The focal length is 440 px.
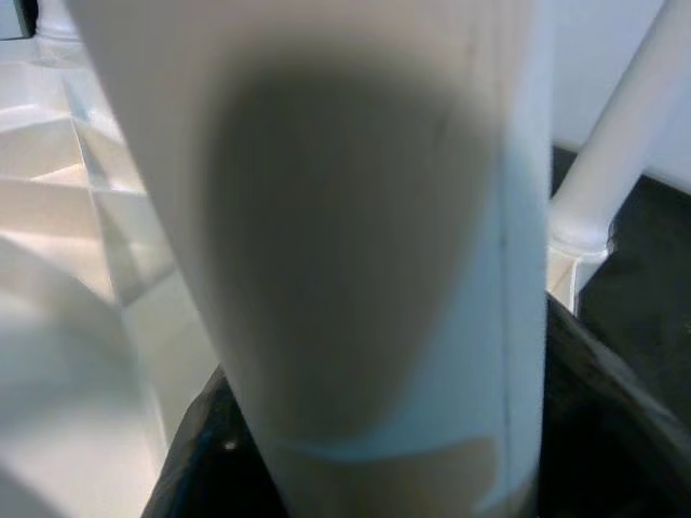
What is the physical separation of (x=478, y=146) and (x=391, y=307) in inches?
0.76

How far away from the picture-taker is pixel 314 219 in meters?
0.04

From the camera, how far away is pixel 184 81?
4.1 cm

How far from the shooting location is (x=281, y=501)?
0.06 meters

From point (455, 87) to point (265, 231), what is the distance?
24mm

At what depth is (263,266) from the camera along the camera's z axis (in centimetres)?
5.0

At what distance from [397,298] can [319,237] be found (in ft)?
0.04

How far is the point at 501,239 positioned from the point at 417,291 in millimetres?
11

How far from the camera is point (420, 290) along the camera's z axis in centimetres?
4.8

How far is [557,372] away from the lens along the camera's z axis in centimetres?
6.1

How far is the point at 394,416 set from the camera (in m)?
0.05

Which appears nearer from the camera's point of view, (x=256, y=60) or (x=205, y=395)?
(x=256, y=60)

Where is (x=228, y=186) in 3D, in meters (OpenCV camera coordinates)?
(-0.013, -0.007, 0.046)

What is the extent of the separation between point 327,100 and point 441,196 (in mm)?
15

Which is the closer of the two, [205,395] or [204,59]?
[204,59]

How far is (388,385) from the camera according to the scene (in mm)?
53

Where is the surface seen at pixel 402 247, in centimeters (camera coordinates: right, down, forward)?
(0.6, -0.1, 4.6)

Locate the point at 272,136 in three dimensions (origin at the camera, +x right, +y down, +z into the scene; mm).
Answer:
(-7, -12, 43)

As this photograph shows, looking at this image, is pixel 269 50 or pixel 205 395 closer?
pixel 269 50

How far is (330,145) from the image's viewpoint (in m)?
0.04
